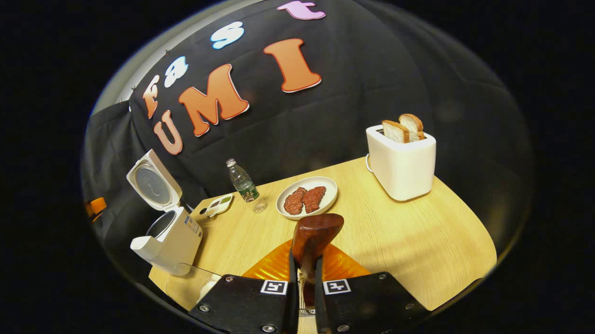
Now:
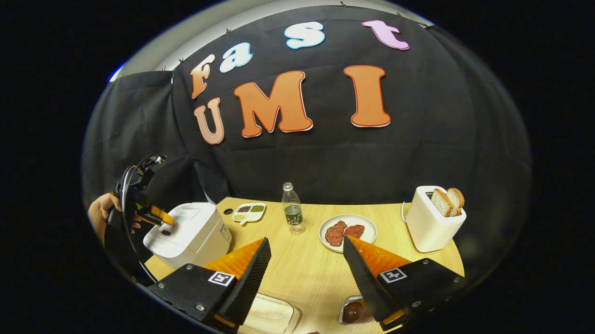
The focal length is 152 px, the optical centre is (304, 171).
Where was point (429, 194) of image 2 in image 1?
[381, 131]
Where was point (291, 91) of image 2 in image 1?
[223, 83]
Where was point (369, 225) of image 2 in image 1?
[329, 184]
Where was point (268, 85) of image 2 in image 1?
[204, 84]
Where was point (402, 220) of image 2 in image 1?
[368, 170]
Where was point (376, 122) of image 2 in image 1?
[307, 84]
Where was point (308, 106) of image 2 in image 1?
[240, 90]
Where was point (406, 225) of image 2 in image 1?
[373, 175]
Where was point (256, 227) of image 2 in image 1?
[224, 217]
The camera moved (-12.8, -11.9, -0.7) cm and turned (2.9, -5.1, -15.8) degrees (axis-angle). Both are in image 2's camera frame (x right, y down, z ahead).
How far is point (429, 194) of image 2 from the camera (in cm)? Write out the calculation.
Match in image 1: (381, 131)
Lens distortion: too large to triangulate
Estimated depth ~ 35.3 cm
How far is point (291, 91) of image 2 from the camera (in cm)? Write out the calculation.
Match in image 1: (223, 83)
Lens distortion: too large to triangulate
Estimated depth ~ 53.7 cm
